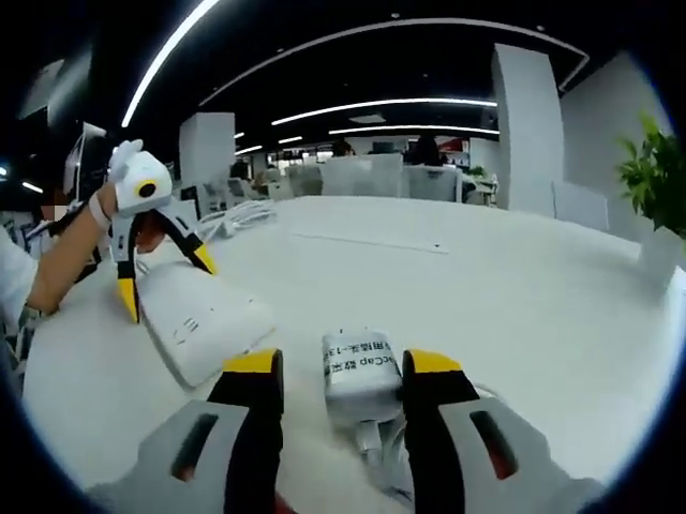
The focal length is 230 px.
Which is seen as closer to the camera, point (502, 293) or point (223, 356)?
point (223, 356)

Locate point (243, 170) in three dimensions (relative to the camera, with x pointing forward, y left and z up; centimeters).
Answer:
(328.7, 161.6, 140.6)

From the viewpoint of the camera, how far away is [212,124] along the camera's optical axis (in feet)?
11.943

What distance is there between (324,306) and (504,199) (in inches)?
105.83

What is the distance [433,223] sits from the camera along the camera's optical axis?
1.574ft

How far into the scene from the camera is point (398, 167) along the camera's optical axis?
1.004 metres

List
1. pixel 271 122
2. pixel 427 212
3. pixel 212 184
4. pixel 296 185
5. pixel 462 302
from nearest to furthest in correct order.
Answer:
1. pixel 462 302
2. pixel 427 212
3. pixel 296 185
4. pixel 212 184
5. pixel 271 122

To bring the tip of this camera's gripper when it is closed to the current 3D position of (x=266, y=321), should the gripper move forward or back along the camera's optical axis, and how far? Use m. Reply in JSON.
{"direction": "forward", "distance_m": 0.034}

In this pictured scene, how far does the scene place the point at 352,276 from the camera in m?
0.261

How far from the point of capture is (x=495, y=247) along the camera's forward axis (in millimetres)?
325

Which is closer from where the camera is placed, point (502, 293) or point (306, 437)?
point (306, 437)

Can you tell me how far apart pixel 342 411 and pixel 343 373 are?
19mm

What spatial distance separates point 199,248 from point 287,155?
5.509m

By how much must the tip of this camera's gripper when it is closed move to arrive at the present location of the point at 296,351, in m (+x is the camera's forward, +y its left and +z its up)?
(0.025, 0.045, -0.014)

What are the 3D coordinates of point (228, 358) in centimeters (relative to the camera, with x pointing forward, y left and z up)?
(13.0, 7.8, -7.0)

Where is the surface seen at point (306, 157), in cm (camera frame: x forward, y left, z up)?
(498.6, 86.3, 234.0)

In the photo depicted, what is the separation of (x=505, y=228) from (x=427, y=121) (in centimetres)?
503.8

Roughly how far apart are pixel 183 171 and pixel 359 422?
5.460 metres

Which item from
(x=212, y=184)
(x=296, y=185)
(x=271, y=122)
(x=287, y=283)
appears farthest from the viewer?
(x=271, y=122)

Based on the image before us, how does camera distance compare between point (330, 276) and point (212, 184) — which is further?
point (212, 184)

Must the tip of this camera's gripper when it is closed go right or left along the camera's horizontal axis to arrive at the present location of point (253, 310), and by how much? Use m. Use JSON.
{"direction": "left", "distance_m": 0.077}

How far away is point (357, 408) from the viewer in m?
0.083

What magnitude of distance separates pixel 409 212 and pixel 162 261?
605 mm

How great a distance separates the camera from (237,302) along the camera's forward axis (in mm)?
159

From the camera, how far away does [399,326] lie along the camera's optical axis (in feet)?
0.574

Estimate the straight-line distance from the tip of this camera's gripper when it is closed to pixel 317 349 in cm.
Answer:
4.2

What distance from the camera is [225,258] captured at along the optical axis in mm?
335
